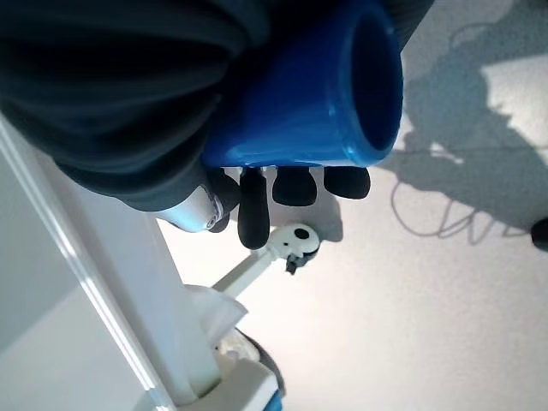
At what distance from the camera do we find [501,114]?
1.297 ft

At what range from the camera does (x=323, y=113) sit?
2.36 inches

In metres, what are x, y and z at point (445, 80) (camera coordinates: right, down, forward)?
(0.284, -0.213, 0.416)

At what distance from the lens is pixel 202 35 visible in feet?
0.158

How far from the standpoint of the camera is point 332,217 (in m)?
0.643

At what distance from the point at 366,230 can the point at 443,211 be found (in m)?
0.150

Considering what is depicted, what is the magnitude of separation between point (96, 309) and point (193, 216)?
0.413 ft

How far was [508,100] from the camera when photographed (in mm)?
384

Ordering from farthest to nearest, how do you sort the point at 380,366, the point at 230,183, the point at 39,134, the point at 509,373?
1. the point at 380,366
2. the point at 509,373
3. the point at 230,183
4. the point at 39,134

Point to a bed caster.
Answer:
(295, 244)

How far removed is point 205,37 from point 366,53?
0.045 meters

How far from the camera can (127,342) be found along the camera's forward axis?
188 millimetres

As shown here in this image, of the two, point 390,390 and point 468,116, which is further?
point 390,390

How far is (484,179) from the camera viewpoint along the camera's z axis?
44.2cm

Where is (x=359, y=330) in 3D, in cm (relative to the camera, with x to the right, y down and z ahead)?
(27.1, 30.2, 74.8)

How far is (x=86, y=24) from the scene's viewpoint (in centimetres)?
4.1

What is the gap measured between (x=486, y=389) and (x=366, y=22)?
82.9 cm
